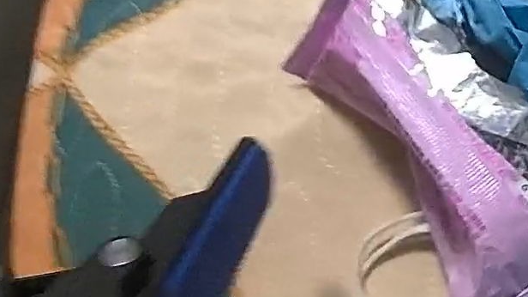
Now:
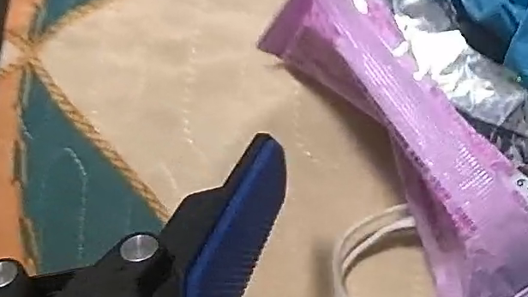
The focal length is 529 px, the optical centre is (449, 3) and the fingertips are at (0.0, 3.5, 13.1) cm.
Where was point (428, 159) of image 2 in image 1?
[442, 166]
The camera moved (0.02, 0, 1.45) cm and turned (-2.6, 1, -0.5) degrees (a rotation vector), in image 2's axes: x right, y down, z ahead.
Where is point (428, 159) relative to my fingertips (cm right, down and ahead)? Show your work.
Same point in image 1: (442, 166)
Lens distortion: small
Without the rotation = (442, 166) rotated by (2.6, -1, 0.5) degrees = (432, 140)
Disparity in y = 140 - 159 = -19 px
Pixels from centre = 140 - 3 = 137 px
Depth = (focal length * move down - pixels from centre * move ahead) / disparity = (529 * 0 - 137 * 1.45) / (-19) = (0 - 198.65) / (-19) = -198.65 / (-19) = 10.5 cm
Right of the camera = (x - centre x) * depth / focal length = (428 - 449) * 10.5 / 529 = -0.4 cm
Down from the camera = (y - centre y) * depth / focal length = (159 - 3) * 10.5 / 529 = 3.1 cm
Offset = (right, down, depth) - fingertips = (-0.4, 3.1, 10.5) - (0.0, 3.5, 13.1) = (-0.4, -0.4, -2.6) cm
If I closed now, would that point be between the fingertips? yes
